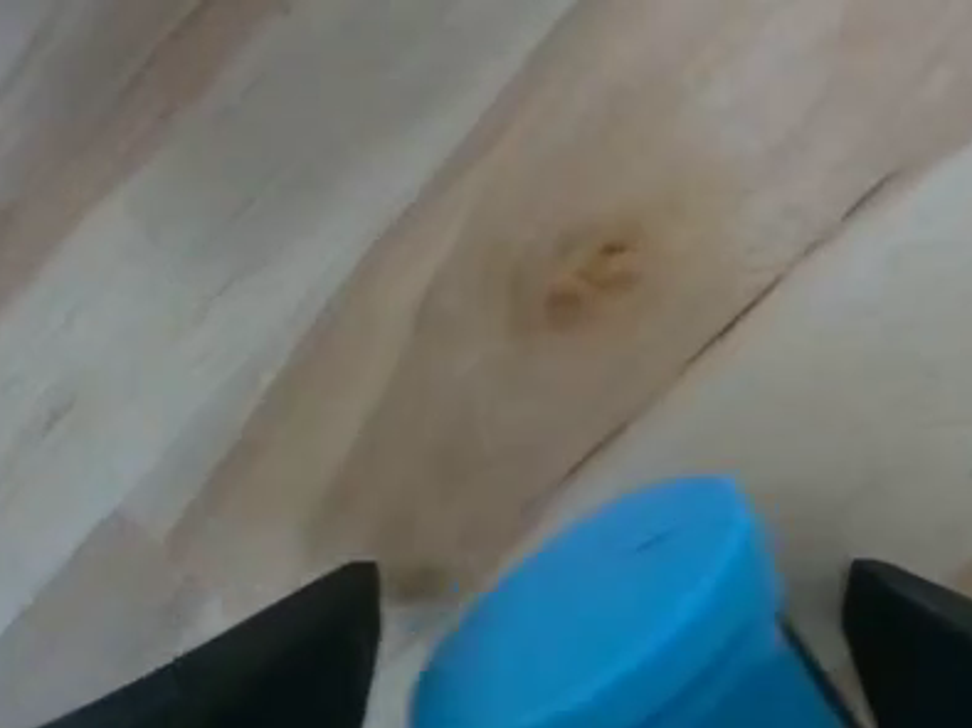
Tell me the gap between the fingertips and the round blue cap at 600,647. In mm, please. Roughly is fine.
Answer: 26
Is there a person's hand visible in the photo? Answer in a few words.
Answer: No, none visible.
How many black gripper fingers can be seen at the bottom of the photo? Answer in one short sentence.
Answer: There are two black gripper fingers.
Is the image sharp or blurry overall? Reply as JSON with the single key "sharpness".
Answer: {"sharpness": "blurry"}
